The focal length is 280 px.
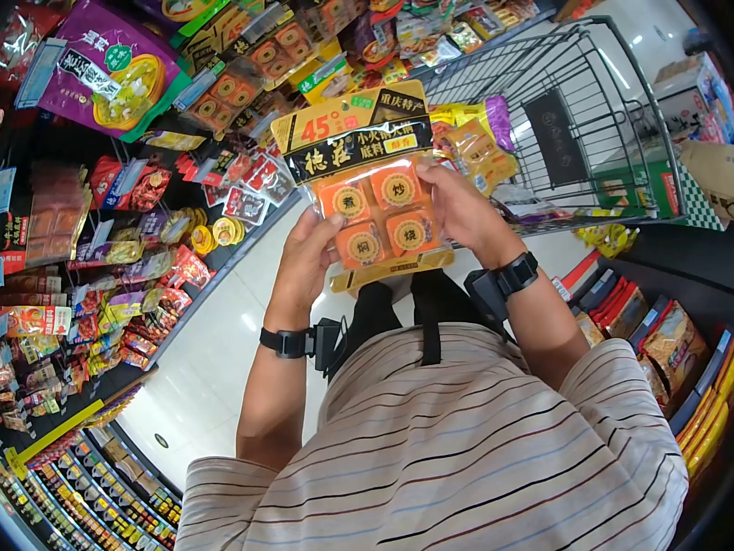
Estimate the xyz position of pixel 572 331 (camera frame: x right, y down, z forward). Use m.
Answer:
(0.260, 0.070, 0.282)

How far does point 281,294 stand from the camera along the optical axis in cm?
33.9

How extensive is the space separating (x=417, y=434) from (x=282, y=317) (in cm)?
21.8

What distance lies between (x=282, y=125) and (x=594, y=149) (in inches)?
29.52

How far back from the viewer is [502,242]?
306 millimetres

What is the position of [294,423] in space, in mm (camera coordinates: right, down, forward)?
(-98, 205, 344)

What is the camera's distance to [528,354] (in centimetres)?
32.0

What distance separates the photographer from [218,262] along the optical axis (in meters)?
1.219

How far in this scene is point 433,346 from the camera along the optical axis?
0.358m

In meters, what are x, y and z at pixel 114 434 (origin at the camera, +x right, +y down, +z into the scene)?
(-2.912, 1.908, 1.882)

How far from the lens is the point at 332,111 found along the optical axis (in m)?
0.295

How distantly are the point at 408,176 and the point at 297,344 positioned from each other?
25.1 centimetres

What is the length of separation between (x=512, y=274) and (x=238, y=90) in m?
0.642

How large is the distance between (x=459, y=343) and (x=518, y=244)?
0.155m

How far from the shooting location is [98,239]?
0.395 meters

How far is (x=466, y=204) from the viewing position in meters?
0.306

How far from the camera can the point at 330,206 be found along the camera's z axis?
34.5 centimetres

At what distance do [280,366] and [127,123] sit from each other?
467mm
